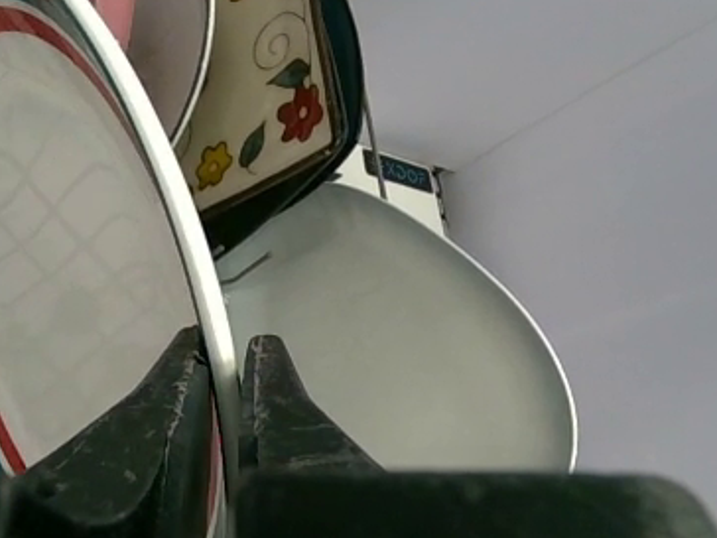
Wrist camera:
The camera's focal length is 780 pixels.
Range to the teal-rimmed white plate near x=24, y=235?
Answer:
208 millimetres
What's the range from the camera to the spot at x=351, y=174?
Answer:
850 millimetres
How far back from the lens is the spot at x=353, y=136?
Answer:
508 millimetres
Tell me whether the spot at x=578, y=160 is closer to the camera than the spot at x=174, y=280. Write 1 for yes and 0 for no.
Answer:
0
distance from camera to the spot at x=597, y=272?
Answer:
833 millimetres
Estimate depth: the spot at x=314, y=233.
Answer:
570 millimetres
